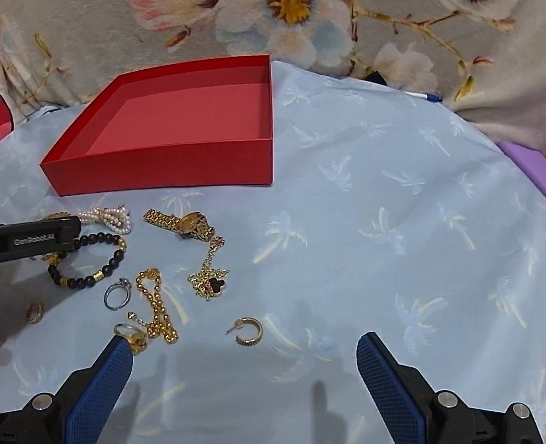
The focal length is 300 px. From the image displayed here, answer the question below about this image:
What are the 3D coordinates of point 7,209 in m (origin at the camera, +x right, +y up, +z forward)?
(-0.320, 0.029, 0.256)

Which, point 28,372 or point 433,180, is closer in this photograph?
point 28,372

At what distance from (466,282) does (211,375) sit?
0.20 metres

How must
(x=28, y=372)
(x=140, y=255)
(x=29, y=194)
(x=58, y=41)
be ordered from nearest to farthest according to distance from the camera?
(x=28, y=372) → (x=140, y=255) → (x=29, y=194) → (x=58, y=41)

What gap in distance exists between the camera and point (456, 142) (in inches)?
14.68

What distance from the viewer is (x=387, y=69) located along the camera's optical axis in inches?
17.95

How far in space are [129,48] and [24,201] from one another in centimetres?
34.5

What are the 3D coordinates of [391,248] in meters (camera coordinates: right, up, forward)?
(0.094, -0.019, 0.222)

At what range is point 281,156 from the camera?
1.026ft

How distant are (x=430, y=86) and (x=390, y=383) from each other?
21.54 inches

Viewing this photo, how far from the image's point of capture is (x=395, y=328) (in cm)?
17.0

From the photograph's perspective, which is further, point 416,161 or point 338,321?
point 416,161

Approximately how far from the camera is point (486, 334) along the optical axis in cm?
16.2

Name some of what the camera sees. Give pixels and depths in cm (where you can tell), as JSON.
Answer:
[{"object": "box", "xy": [167, 166], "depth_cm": 25.2}, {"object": "silver ring", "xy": [117, 296]}, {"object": "gold hoop earring", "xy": [250, 331]}, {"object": "gold chain", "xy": [155, 306]}]

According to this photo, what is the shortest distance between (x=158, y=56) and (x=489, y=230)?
1.857 feet

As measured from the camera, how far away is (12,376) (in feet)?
0.40

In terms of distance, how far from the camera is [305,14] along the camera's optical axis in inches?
15.55

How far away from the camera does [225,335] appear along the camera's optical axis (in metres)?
0.16
